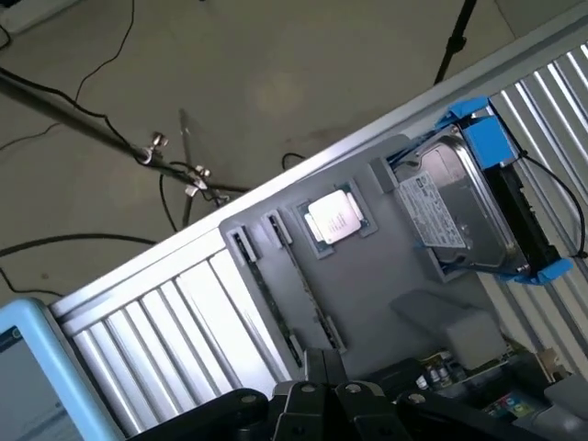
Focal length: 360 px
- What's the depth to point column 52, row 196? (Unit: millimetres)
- roughly 1203 millimetres
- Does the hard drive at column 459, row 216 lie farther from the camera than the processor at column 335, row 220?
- no
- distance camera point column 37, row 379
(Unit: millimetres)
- roughly 318 millimetres
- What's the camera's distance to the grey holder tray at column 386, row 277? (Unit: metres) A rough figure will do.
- roughly 0.35 metres
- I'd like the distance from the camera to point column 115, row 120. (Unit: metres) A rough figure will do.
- roughly 1.20 metres
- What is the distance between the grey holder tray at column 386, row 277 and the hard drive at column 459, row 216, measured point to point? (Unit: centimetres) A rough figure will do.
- roughly 12 centimetres
